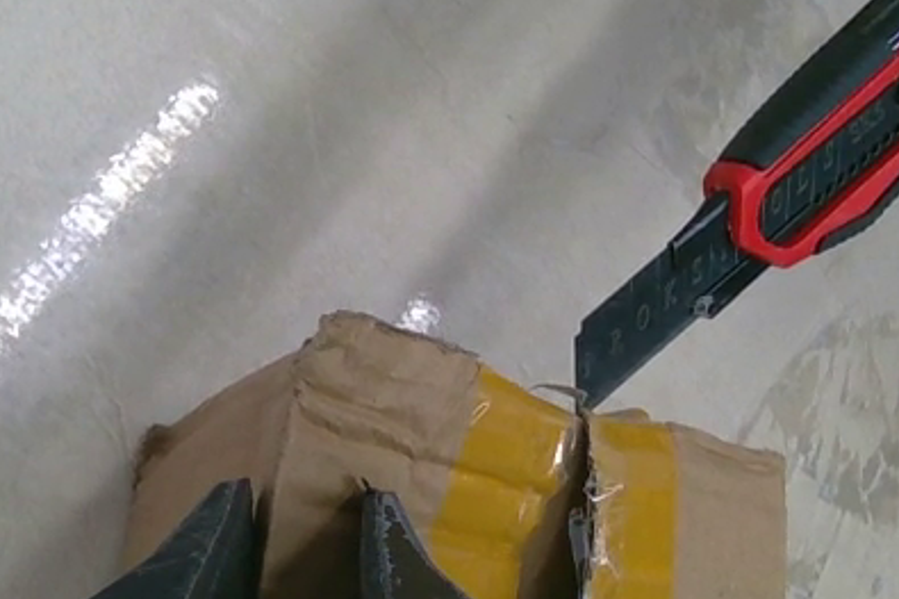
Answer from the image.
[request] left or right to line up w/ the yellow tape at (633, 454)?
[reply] right
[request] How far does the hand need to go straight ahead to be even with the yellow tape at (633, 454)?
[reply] 1.7 centimetres
